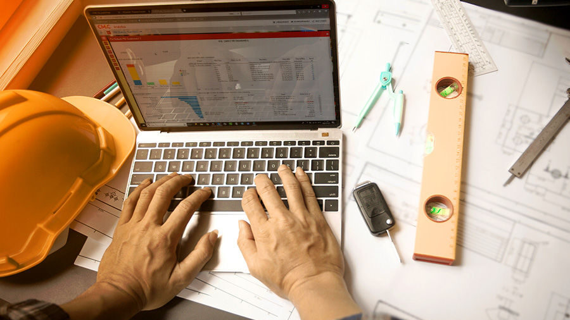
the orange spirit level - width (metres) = 0.05
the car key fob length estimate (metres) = 0.07
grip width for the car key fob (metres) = 0.03
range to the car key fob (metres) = 0.62
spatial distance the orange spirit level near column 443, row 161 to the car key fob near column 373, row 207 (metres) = 0.11
